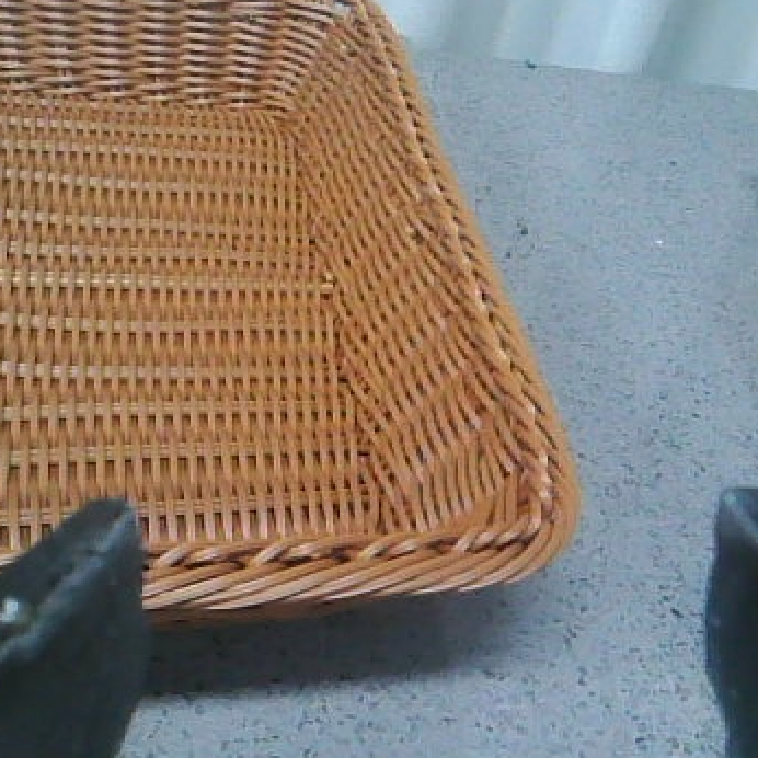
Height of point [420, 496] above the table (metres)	0.026
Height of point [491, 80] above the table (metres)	0.000
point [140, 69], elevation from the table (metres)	0.026
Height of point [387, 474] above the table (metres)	0.018
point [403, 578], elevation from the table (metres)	0.064
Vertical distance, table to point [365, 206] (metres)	0.040
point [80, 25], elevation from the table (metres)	0.041
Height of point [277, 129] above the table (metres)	0.015
